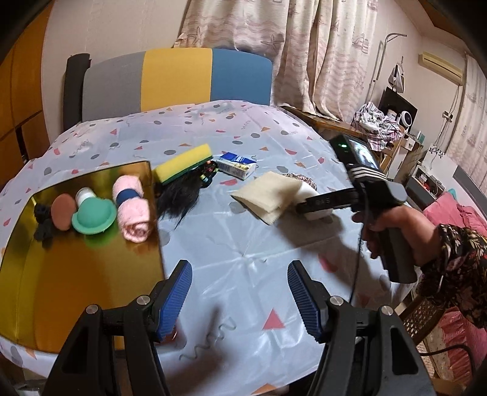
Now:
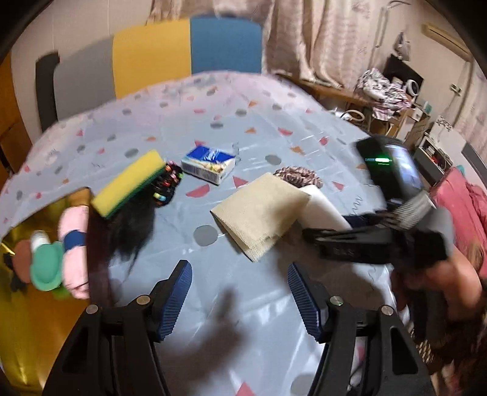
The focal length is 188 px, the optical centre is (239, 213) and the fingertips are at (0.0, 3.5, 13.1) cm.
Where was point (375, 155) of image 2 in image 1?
[340, 143]
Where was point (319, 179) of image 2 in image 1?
[314, 184]
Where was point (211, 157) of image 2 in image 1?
[239, 160]
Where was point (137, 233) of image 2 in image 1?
[187, 197]
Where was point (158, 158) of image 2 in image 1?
[208, 149]
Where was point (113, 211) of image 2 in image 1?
[171, 179]
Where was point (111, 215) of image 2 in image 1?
[168, 182]
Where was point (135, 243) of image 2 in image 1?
[184, 205]
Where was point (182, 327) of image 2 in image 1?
[223, 260]
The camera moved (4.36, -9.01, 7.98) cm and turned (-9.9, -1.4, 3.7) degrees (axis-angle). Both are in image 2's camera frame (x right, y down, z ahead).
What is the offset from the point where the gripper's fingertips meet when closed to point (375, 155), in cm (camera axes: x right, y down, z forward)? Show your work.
In image 1: (340, 143)
Lens distortion: too large to triangulate
Depth by eye ≈ 11.2 cm
Right of the camera ≈ 10.5 cm
Down from the camera ≈ -4.4 cm
From the fingertips = (right, down, depth) - fingertips = (10.5, -4.4, 11.2) - (0.0, 3.5, 13.1) = (10.5, -7.9, -1.9) cm
Would closing now pinch that exact spot? no
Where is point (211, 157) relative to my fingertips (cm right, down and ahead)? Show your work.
In image 1: (239, 160)
Lens distortion: small
Without the rotation = (239, 160) rotated by (9.9, 1.4, -3.7) degrees = (239, 123)
Parallax in y = 123 - 157 = -34 px
Pixels from centre = 123 - 213 = -90 px
Depth = (focal length × move down - pixels from centre × move ahead) / parallax = (188 × (-9.01) - (-90) × 7.98) / (-34) = (-1693.88 - (-718.2)) / (-34) = -975.68 / (-34) = 28.7 cm
Right of the camera ≈ -4.5 cm
Down from the camera ≈ -8.7 cm
From the fingertips = (right, down, depth) - fingertips = (-4.5, -8.7, 28.7) - (0.0, 3.5, 13.1) = (-4.5, -12.2, 15.6) cm
Would closing now pinch that exact spot? no
